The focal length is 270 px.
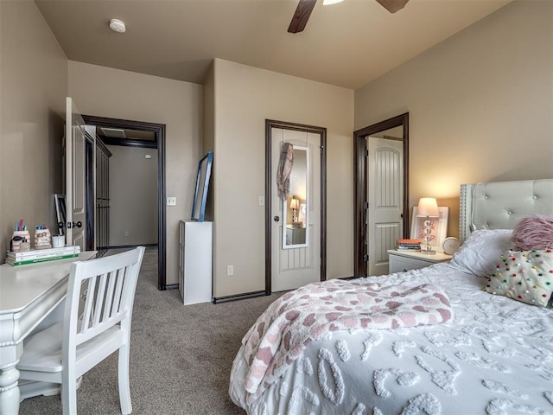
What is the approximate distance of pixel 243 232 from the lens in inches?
127

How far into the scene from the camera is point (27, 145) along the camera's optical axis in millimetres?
2070

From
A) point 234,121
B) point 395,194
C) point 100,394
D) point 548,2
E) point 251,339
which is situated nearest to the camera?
point 251,339

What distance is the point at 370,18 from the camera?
7.88 ft

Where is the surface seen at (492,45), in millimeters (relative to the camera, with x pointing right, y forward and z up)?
(1874, 2344, 1409)

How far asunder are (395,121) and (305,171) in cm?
124

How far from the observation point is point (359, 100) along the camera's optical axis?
388 centimetres

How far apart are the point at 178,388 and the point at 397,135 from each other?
13.9ft

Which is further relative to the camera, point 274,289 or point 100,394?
point 274,289

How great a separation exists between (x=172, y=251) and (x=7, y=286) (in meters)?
2.41

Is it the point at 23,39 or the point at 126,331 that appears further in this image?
the point at 23,39

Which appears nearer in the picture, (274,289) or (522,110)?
(522,110)

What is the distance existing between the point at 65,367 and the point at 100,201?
5263 mm

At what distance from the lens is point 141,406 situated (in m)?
1.52

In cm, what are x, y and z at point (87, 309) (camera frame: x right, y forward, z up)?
(-84, 120, -46)

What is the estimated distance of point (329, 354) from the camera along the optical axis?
3.03 ft

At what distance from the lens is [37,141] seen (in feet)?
7.37

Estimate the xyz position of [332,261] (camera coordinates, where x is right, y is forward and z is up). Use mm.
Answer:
(786, 3801, -761)

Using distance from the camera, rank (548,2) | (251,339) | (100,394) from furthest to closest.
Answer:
(548,2) → (100,394) → (251,339)

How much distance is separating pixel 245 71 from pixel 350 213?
2.35 metres

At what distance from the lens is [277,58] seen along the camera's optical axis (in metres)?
3.08

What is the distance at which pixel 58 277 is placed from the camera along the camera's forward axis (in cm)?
137

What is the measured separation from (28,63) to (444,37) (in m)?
3.70
